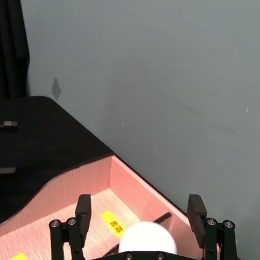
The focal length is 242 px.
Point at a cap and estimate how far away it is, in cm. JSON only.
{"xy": [146, 239], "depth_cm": 14.8}
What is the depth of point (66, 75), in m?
0.686
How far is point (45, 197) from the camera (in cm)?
27.3
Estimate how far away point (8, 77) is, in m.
0.883
